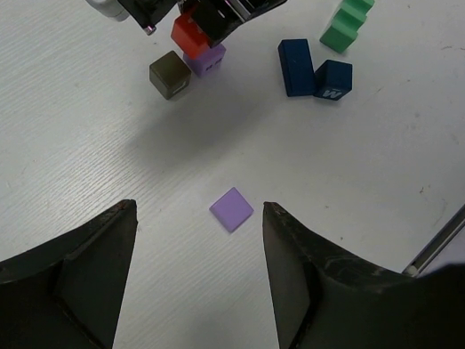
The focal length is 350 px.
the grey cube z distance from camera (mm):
325
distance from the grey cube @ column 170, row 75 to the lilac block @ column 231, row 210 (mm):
138
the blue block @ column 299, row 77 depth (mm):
362
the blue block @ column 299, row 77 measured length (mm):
62
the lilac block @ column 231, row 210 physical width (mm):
30
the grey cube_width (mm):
35
